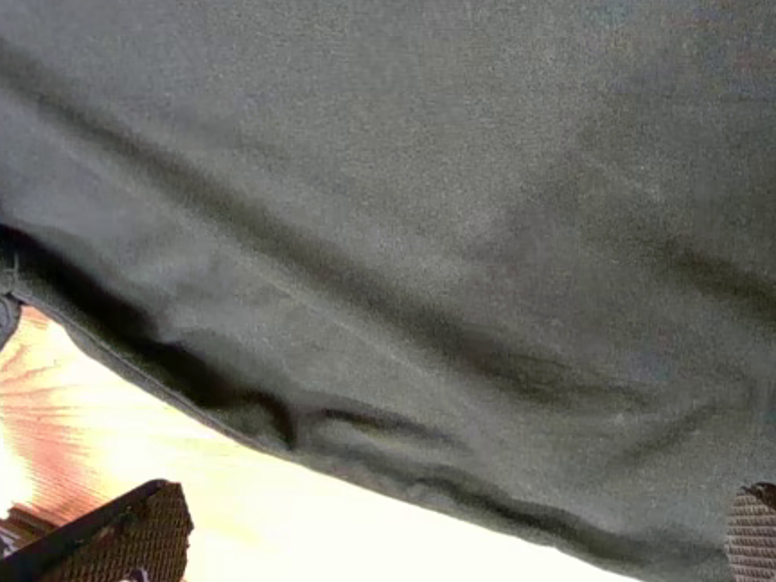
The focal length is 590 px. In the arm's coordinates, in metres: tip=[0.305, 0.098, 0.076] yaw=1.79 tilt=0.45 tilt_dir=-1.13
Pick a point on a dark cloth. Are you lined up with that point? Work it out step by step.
Dark cloth: pixel (561, 248)
Where the gripper would land: (593, 284)
Gap right in the picture ≈ -0.010 m
Gap up in the picture ≈ 0.009 m
Picture right, in the arm's axes = (cos(yaw), sin(yaw)) = (cos(1.79), sin(1.79)) = (-0.217, 0.976)
Picture up, in the arm's axes = (-sin(yaw), cos(yaw)) = (-0.976, -0.217)
Move = gap right × picture right + gap up × picture up = -0.010 × (-0.217, 0.976) + 0.009 × (-0.976, -0.217) = (-0.007, -0.012) m
Goal = tip + move = (0.305, 0.098) + (-0.007, -0.012) = (0.298, 0.086) m
Length of the move = √((-0.007)² + (-0.012)²) = 0.014 m
Lined up (within 0.02 m)? 0.014 < 0.02, so yes
